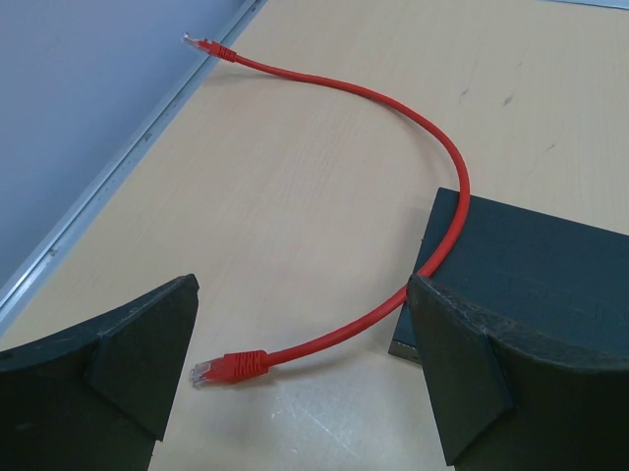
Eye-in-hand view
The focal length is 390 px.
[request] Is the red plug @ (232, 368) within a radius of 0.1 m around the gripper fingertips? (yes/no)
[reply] Yes.
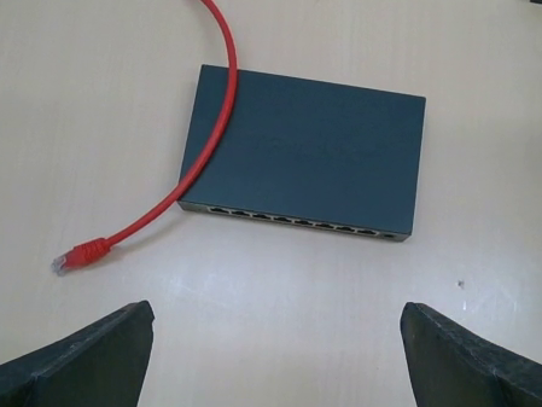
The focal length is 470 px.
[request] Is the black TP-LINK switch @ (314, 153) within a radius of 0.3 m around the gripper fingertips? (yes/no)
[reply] Yes.
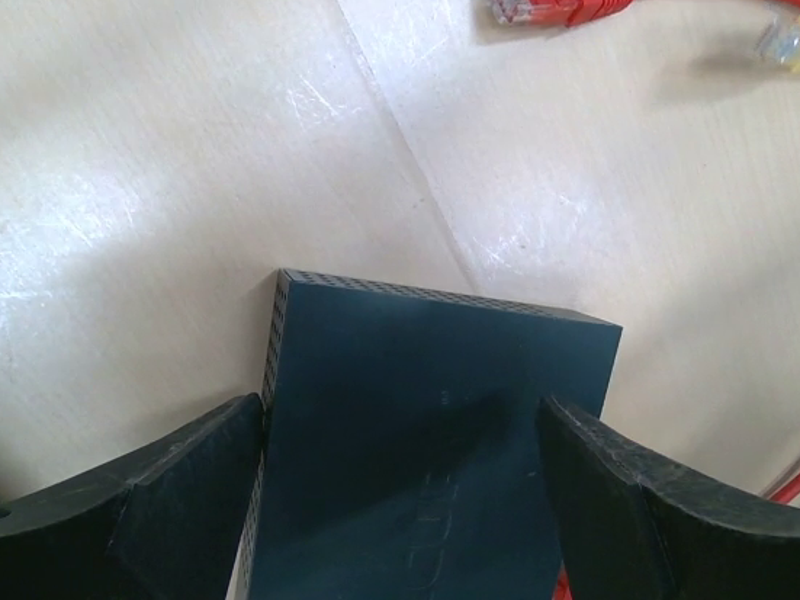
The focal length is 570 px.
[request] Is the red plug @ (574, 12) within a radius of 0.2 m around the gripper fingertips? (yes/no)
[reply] Yes.
